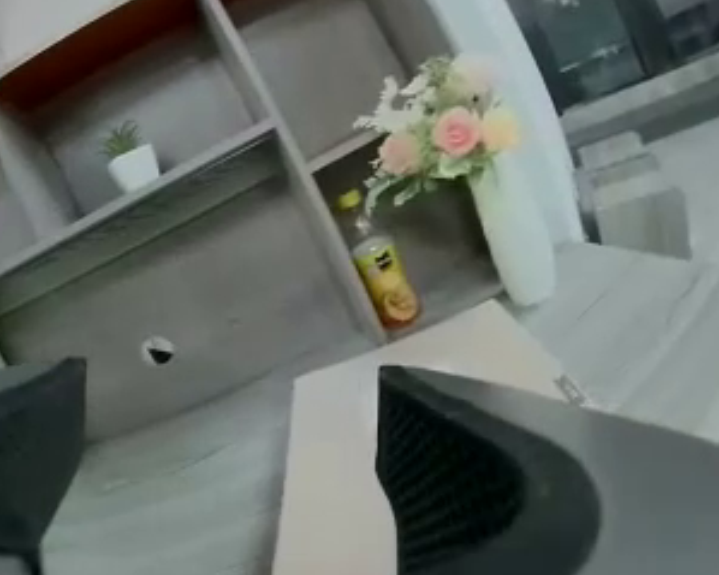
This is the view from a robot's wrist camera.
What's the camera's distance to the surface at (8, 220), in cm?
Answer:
Around 38 cm.
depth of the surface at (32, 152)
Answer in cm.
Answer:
Around 32 cm.
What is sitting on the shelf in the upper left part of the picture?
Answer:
It is a small green plant in a white pot.
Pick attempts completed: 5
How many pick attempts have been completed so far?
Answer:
5 pick attempts
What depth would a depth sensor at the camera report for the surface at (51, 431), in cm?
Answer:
Around 6 cm.
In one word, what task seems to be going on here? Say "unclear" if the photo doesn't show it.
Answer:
Unclear
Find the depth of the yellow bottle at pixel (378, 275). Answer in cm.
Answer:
Around 52 cm.
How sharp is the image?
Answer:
Soft and somewhat blurry
